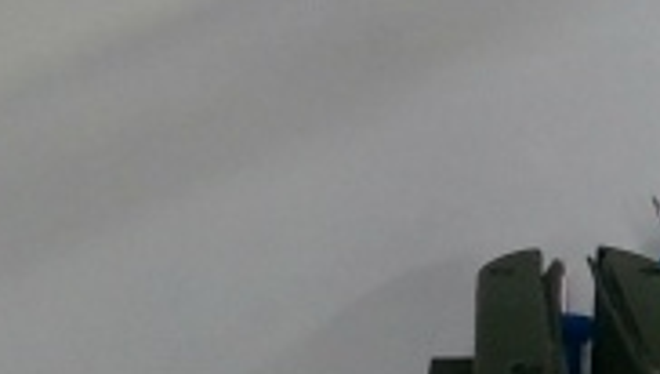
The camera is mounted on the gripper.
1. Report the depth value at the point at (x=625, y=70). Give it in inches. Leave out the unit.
5.1
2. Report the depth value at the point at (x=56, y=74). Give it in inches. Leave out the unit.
5.9
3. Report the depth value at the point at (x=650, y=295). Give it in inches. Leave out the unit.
3.2
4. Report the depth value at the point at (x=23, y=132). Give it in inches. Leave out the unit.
5.7
